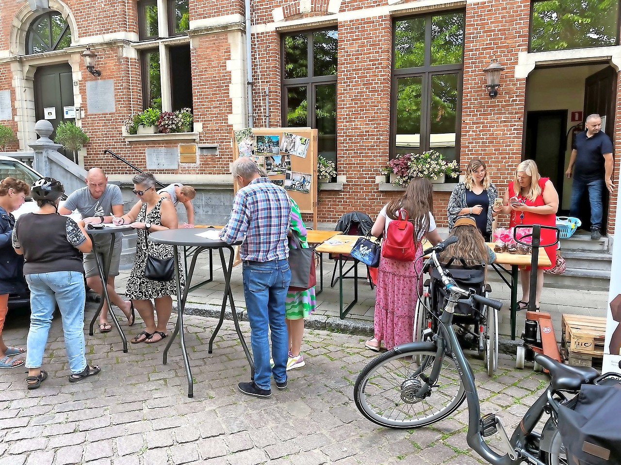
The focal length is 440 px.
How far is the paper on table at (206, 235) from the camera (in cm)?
359.5
